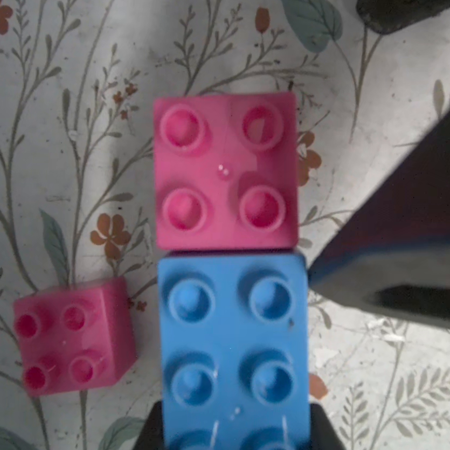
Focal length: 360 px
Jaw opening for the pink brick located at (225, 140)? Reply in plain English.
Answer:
I'd say 0.03m.
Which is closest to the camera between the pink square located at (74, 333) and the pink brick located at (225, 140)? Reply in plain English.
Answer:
That's the pink brick.
